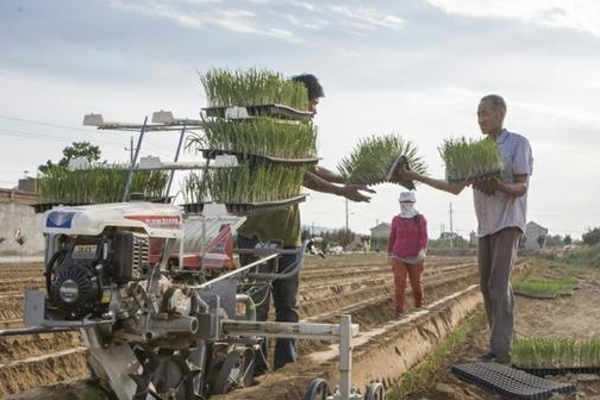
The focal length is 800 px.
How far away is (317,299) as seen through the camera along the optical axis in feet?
46.7

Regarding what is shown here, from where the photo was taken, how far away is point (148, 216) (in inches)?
158

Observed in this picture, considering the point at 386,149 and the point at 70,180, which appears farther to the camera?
the point at 386,149

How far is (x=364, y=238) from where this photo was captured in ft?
248

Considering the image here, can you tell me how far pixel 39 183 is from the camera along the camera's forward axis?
187 inches

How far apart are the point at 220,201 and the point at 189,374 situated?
1.06 m

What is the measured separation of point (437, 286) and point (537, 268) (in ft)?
60.3

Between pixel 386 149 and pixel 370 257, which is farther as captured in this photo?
pixel 370 257

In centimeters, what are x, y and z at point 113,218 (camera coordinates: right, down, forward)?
(-88, 9, 378)

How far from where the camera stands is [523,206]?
6749mm

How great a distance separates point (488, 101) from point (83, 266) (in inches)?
169

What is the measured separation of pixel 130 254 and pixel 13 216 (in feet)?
99.4

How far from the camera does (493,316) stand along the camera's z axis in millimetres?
6888

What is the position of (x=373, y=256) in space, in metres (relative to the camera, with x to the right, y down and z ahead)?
(4.91, 3.79, 53.90)

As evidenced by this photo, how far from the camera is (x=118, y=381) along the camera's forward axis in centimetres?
393

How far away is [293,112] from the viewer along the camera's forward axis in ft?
18.3

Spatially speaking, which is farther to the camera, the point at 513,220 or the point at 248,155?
the point at 513,220

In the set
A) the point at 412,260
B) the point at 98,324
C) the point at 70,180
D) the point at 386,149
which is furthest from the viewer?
the point at 412,260

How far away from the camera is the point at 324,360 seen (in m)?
5.83

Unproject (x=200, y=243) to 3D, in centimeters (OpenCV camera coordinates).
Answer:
(-57, 25, 458)

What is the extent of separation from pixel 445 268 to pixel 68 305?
25.7 m

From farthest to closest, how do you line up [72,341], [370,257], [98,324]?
[370,257], [72,341], [98,324]

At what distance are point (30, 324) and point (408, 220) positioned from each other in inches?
291
